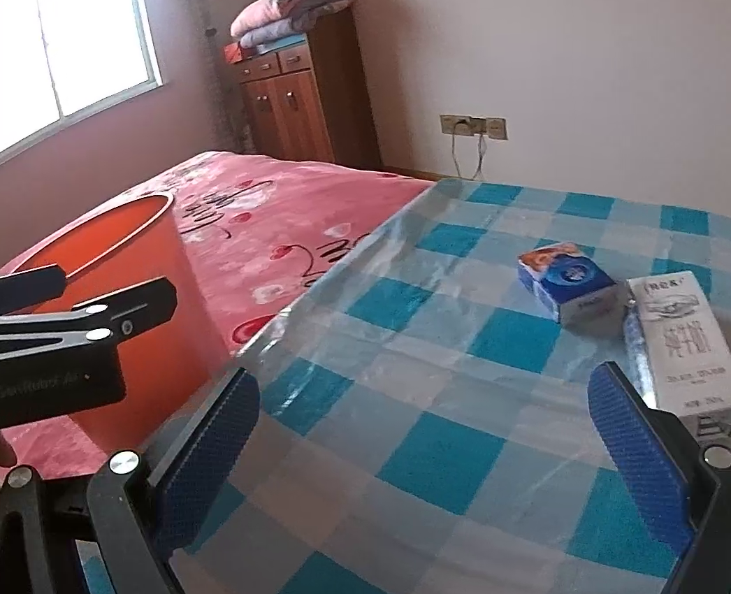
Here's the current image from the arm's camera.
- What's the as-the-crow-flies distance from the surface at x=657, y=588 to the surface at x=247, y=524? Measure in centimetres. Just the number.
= 21.8
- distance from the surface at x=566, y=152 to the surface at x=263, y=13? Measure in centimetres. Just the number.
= 149.6
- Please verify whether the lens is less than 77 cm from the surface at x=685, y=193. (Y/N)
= N
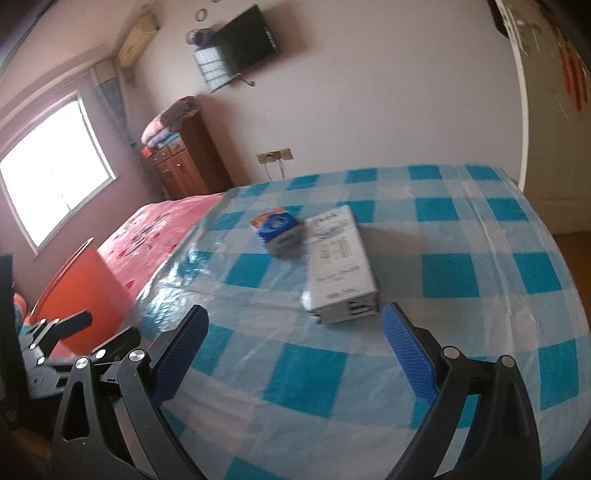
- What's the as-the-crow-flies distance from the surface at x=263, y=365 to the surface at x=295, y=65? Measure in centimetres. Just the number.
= 152.9
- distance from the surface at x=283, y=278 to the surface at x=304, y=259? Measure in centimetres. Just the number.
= 3.3
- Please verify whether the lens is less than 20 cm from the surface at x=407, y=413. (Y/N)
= Y
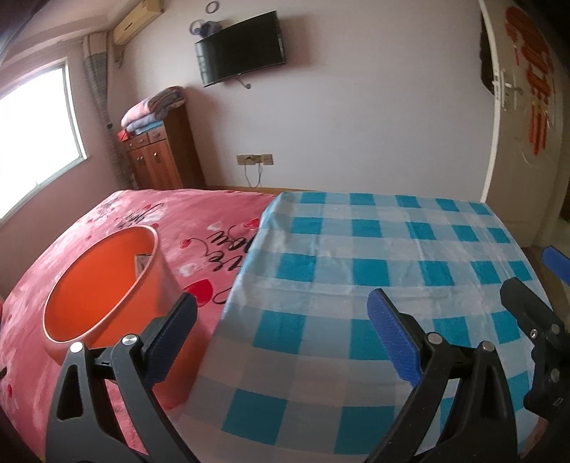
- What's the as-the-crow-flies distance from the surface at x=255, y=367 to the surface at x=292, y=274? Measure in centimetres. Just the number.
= 14.8
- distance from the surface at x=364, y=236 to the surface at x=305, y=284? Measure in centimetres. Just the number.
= 14.7
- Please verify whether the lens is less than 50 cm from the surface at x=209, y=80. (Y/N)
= N
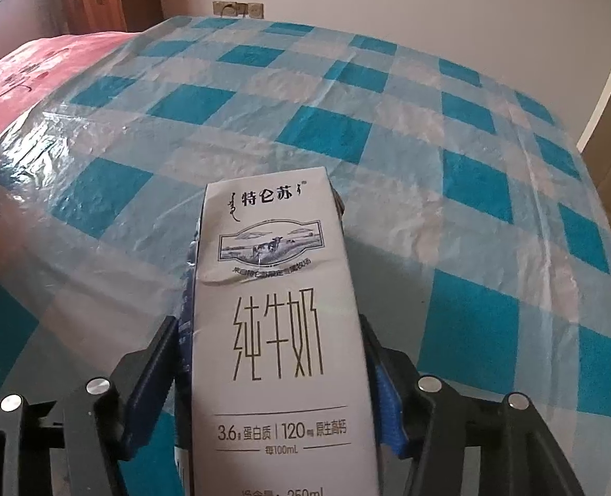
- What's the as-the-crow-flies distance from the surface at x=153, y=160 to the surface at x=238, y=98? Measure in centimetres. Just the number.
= 9.0
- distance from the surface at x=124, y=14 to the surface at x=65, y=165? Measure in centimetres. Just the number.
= 194.0
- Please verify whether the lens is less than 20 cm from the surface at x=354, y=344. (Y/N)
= Y
